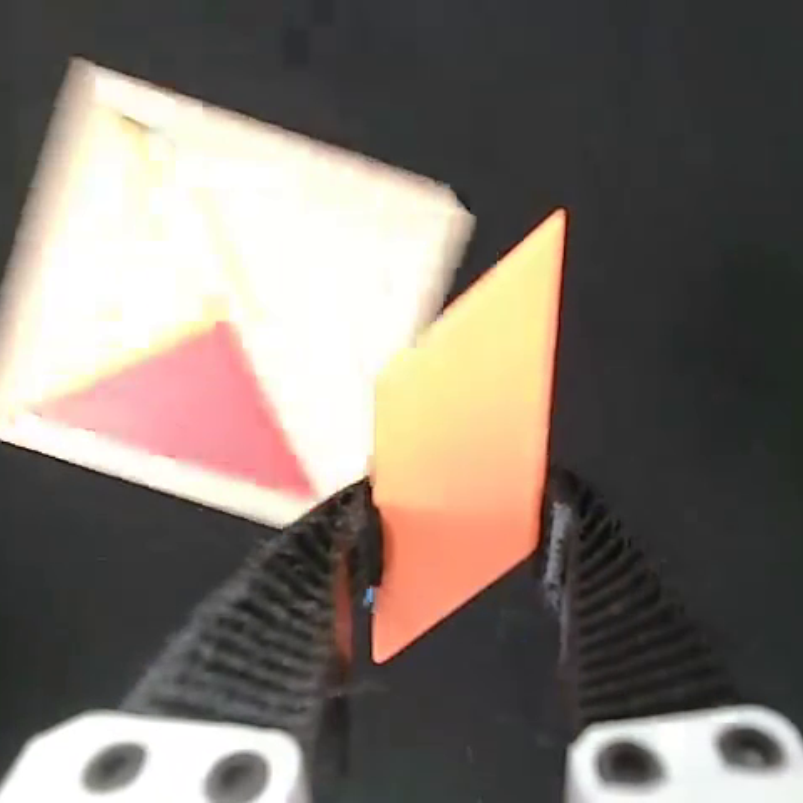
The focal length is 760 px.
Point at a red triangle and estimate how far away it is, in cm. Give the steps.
Location: (189, 405)
Endpoints: (172, 458), (211, 328)
Apparent size = √((211 − 172)² + (458 − 328)²) = 136 px
Real size ≈ 4.5 cm
Depth = focal length × real size / apparent size = 760 × 4.5 / 136 = 25.1 cm
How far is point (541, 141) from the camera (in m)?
0.253
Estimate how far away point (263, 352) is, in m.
0.253
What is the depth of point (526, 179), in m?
0.254
